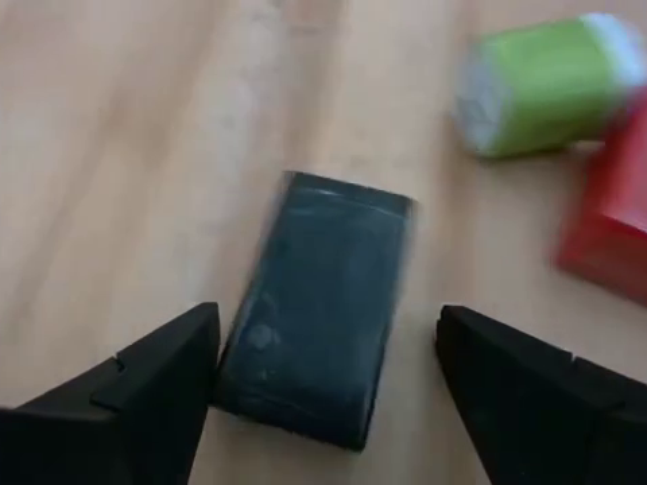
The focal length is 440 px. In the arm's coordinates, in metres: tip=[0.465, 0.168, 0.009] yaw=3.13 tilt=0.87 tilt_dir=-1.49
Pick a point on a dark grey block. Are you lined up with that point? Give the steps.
Dark grey block: pixel (316, 328)
Going straight down, the gripper lands at: (325, 319)
Error right in the image ≈ -0.002 m
Error up in the image ≈ -0.007 m
Image right, in the arm's axes = (cos(yaw), sin(yaw)) = (cos(3.13), sin(3.13)) = (-1.000, 0.012)
Image up, in the arm's axes = (-sin(yaw), cos(yaw)) = (-0.012, -1.000)
Move = error right * image right + error up * image up = -0.002 * (-1.000, 0.012) + (-0.007) * (-0.012, -1.000) = (0.002, 0.007) m
Target = tip + move = (0.465, 0.168) + (0.002, 0.007) = (0.467, 0.175) m
Length of the move = sqrt(0.002^2 + 0.007^2) = 0.007 m
Lined up (within 0.02 m)? 0.007 < 0.02, so yes
